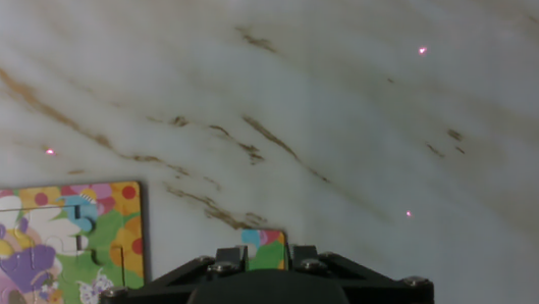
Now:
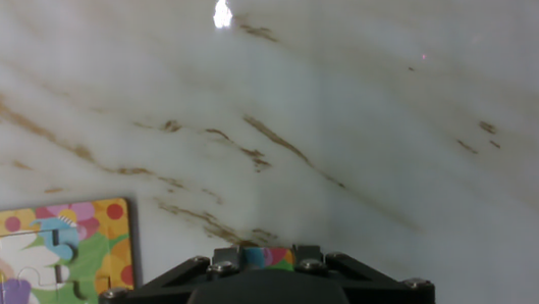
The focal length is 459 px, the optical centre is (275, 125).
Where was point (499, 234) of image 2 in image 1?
[457, 228]
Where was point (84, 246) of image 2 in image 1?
[101, 220]
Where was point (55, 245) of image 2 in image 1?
[77, 218]
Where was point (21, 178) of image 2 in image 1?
[49, 160]
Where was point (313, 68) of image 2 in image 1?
[305, 77]
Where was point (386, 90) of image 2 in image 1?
[368, 99]
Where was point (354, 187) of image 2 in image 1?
[335, 182]
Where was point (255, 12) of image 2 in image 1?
[256, 25]
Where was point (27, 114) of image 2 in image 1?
[54, 105]
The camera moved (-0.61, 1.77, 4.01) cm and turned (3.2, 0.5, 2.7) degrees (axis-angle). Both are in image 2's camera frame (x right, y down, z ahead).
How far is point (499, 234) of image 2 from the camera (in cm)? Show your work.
In image 1: (457, 228)
Lens distortion: small
Without the rotation = (457, 228) rotated by (-3.2, -0.5, -2.7) degrees = (460, 246)
Parallax in x = 460 - 499 = -39 px
Pixels from centre = 460 - 275 = 185 px
Depth = (focal length * move right - pixels from centre * move ahead) / parallax = (459 * (-0.61) - 185 * 4.01) / (-39) = (-279.99 - 741.85) / (-39) = -1021.84 / (-39) = 26.2 cm
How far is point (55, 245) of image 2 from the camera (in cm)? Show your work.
In image 1: (77, 218)
Lens distortion: small
Without the rotation = (77, 218) rotated by (-3.2, -0.5, -2.7) degrees = (75, 255)
Parallax in x = 75 - 55 = 20 px
Pixels from centre = 75 - 275 = -200 px
Depth = (focal length * move right - pixels from centre * move ahead) / parallax = (459 * (-0.61) - (-200) * 4.01) / 20 = (-279.99 - (-802)) / 20 = 522.01 / 20 = 26.1 cm
